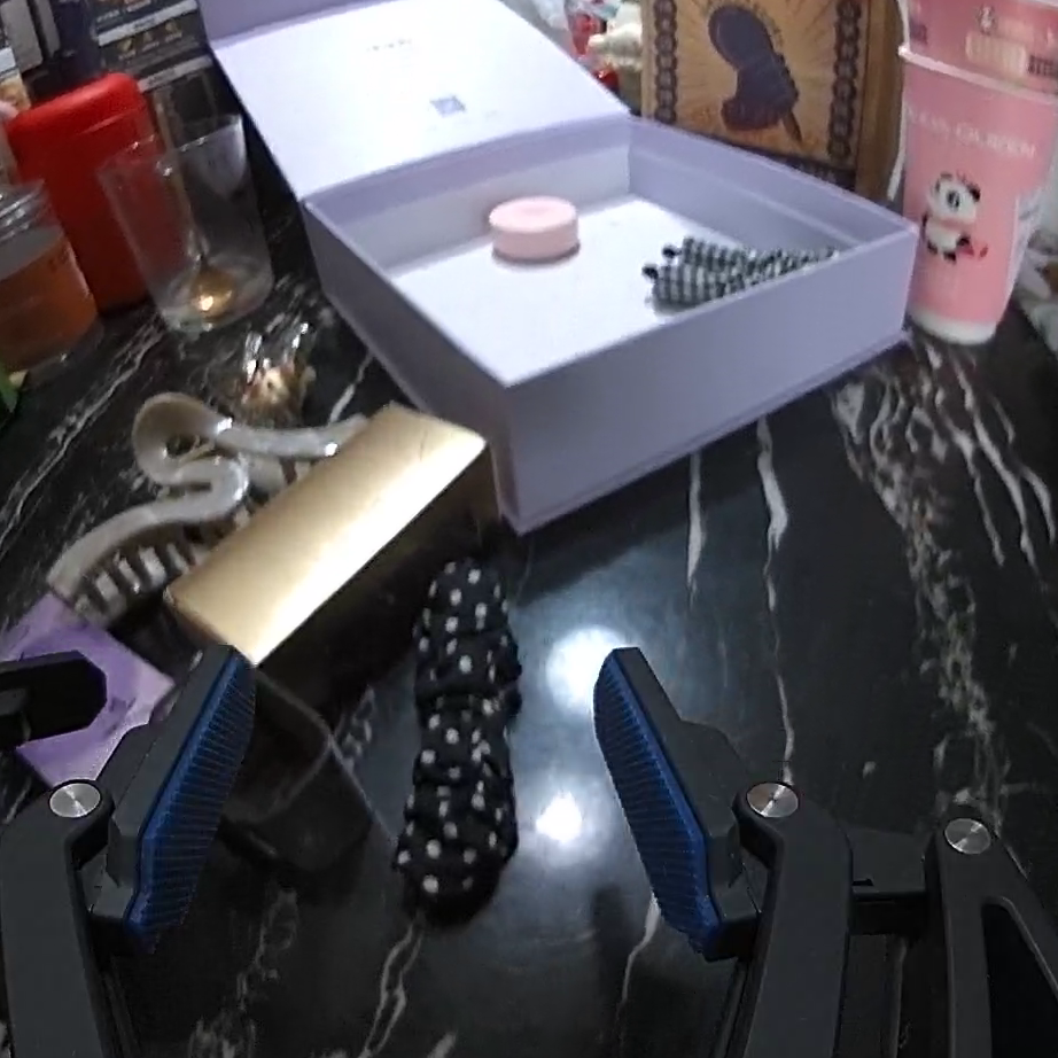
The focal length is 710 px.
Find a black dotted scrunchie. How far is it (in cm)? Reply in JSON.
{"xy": [463, 722], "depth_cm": 16.2}
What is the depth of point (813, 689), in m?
0.172
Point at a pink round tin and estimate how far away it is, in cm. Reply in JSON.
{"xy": [534, 228], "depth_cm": 36.4}
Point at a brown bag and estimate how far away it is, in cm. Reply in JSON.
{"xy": [767, 22], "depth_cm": 30.6}
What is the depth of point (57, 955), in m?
0.052
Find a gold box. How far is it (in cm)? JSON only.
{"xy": [336, 538], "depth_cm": 19.6}
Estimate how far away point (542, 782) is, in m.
0.171
